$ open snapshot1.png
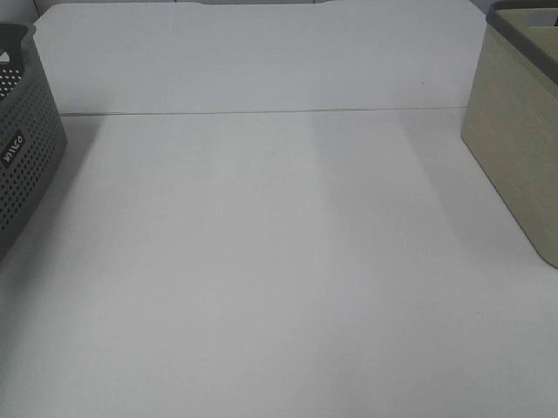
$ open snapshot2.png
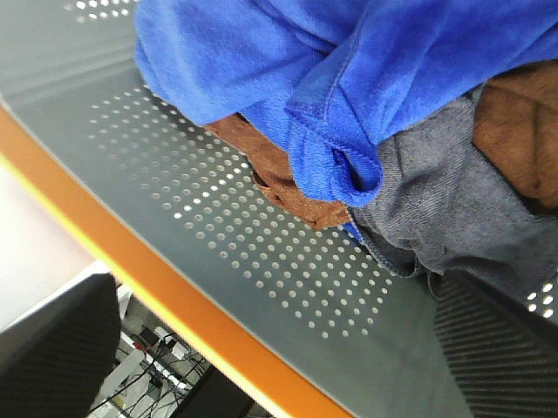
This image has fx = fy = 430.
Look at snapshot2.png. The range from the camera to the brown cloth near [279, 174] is 33 centimeters.
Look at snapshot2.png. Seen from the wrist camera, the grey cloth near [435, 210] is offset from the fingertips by 10 centimeters to the right.
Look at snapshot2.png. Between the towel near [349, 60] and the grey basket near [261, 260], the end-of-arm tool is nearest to the towel.
